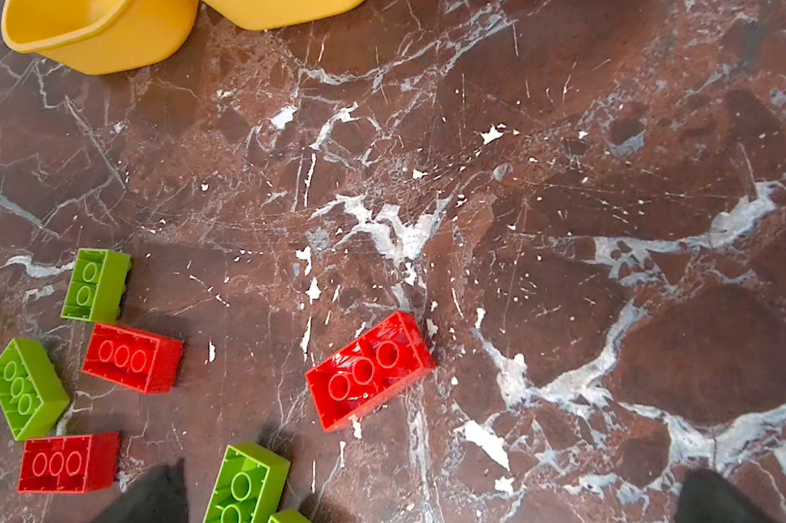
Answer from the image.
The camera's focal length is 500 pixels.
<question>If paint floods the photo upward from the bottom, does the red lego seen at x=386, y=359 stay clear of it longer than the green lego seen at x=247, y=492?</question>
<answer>yes</answer>
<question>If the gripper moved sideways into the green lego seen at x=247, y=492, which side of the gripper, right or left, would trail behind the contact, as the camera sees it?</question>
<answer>right</answer>
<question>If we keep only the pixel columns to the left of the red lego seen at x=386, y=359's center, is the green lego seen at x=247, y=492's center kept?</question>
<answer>yes</answer>
